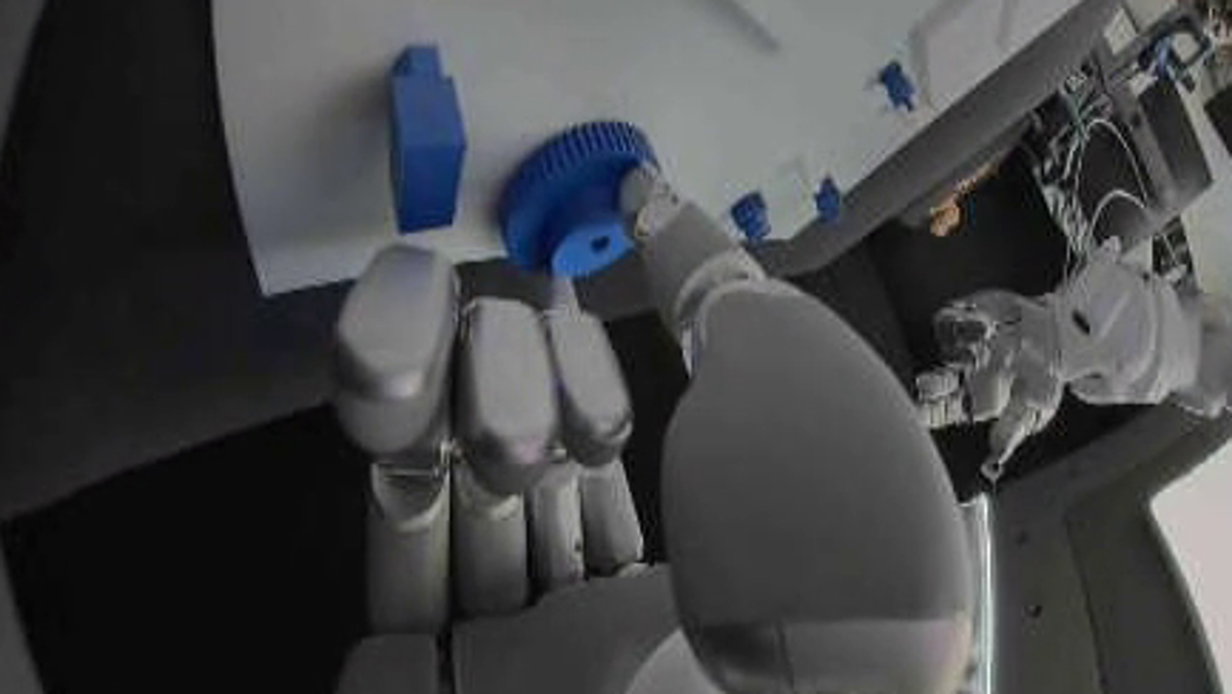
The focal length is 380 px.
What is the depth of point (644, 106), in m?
0.113
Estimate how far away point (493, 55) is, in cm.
7.3
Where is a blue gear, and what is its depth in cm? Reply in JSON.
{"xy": [559, 214], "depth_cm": 11.6}
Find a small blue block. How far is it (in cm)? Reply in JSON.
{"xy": [428, 120], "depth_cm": 5.6}
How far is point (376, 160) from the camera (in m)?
0.078
